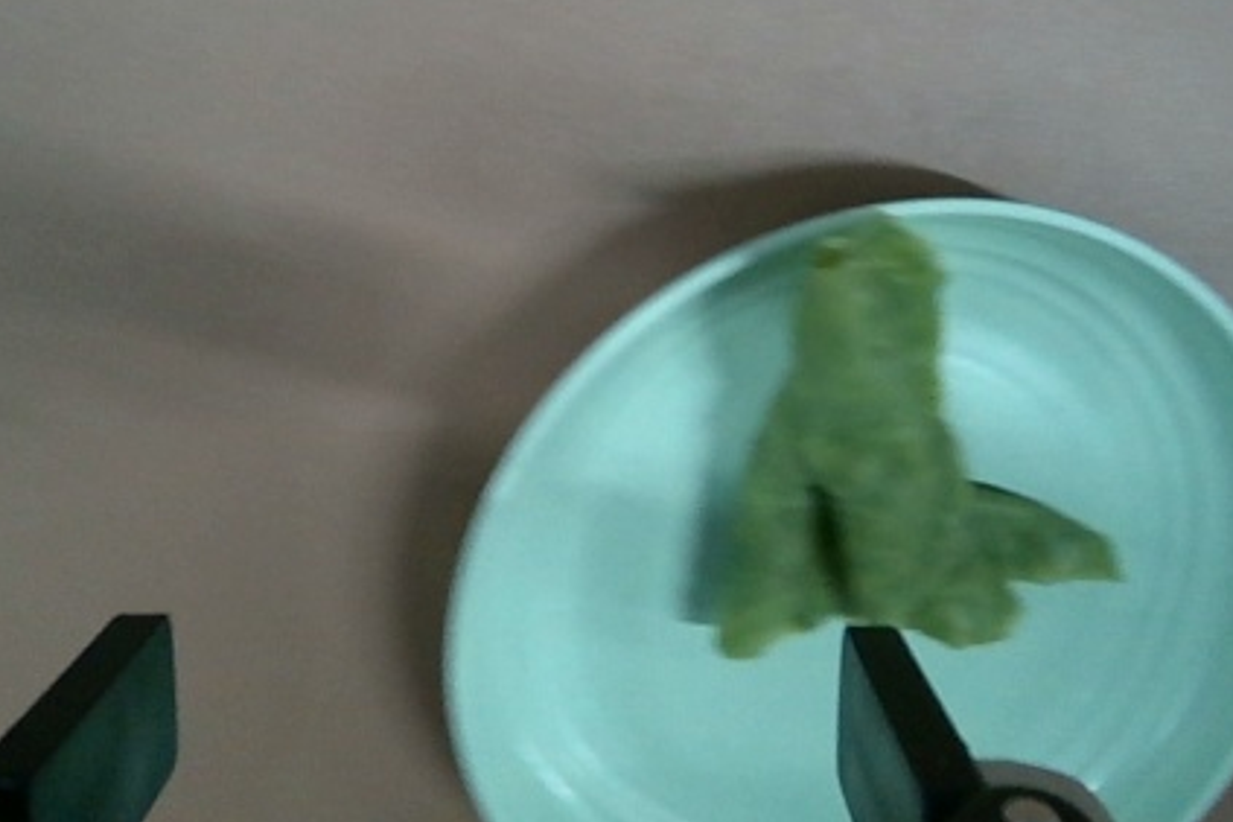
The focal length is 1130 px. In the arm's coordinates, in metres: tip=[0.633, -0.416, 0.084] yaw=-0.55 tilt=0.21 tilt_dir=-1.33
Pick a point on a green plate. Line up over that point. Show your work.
Green plate: pixel (651, 776)
Going straight down, the gripper lands at: (474, 450)
Error right in the picture ≈ 0.037 m
Error up in the picture ≈ -0.081 m
Picture right, in the arm's axes = (cos(yaw), sin(yaw)) = (cos(-0.55), sin(-0.55)) = (0.853, -0.523)
Picture up, in the arm's axes = (-sin(yaw), cos(yaw)) = (0.523, 0.853)
Move = error right * picture right + error up * picture up = 0.037 * (0.853, -0.523) + (-0.081) * (0.523, 0.853) = (-0.011, -0.088) m
Target = tip + move = (0.633, -0.416) + (-0.011, -0.088) = (0.622, -0.504) m
Length of the move = sqrt((-0.011)^2 + (-0.088)^2) = 0.089 m
Lined up before moving (within 0.02 m)? 0.089 >= 0.02, so no
